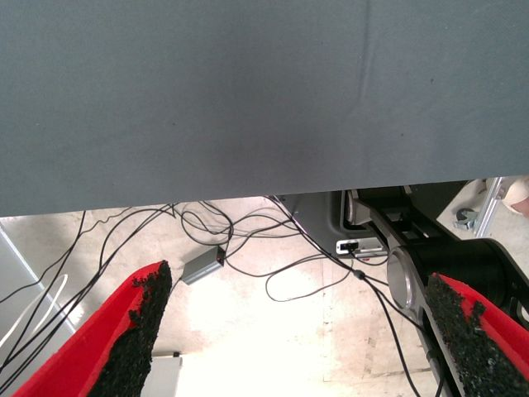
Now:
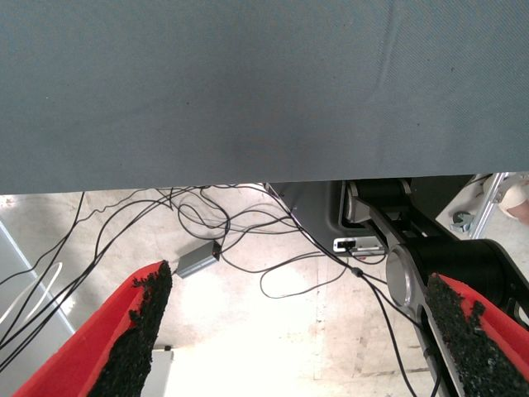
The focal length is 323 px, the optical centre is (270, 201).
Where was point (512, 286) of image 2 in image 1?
[514, 285]
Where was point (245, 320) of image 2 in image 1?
[252, 324]
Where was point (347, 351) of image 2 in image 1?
[356, 352]
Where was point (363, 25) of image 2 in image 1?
[340, 42]
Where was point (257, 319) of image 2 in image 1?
[264, 323]
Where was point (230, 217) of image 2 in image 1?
[233, 223]
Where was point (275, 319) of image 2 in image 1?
[282, 322]
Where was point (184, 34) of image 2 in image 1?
[166, 59]
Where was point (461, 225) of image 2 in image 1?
[465, 222]
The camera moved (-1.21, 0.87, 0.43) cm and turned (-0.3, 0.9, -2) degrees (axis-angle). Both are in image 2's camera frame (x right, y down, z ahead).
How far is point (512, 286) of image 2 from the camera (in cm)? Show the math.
Match in image 1: (514, 285)
Lens distortion: small
With the camera's turn undone = (514, 285) rotated by (0.3, -0.9, 2) degrees = (503, 291)
Parallax in x = 503 − 512 = -9 px, too small to triangulate
Estimated depth ≈ 49.4 cm
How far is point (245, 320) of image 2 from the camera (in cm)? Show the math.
Match in image 1: (252, 324)
Lens distortion: small
With the camera's turn undone = (252, 324) rotated by (0.3, -0.9, 2) degrees = (243, 321)
Parallax in x = 243 − 245 = -2 px, too small to triangulate
Estimated depth ≈ 179.1 cm
